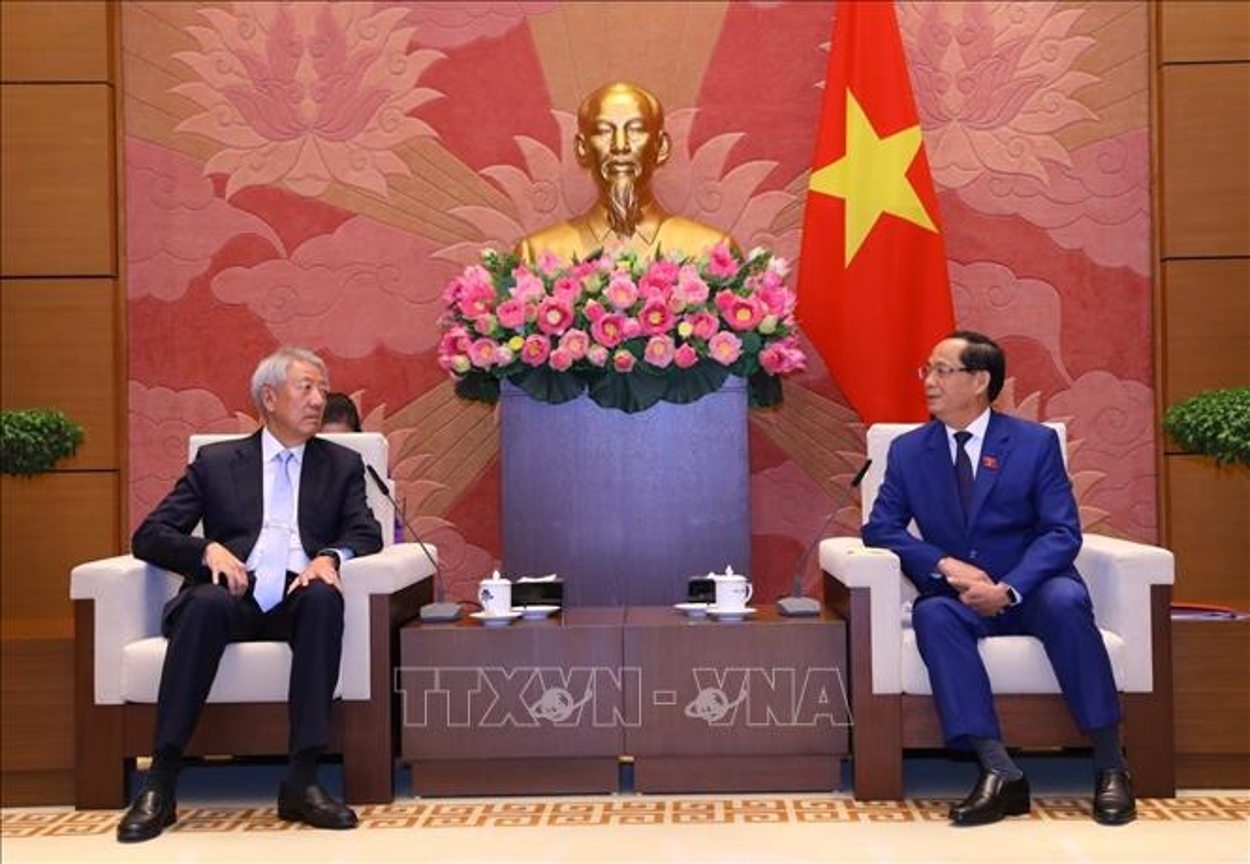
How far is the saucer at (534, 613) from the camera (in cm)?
353.3
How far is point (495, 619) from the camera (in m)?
3.459
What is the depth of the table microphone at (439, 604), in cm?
349.4
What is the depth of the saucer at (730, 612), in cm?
347.7
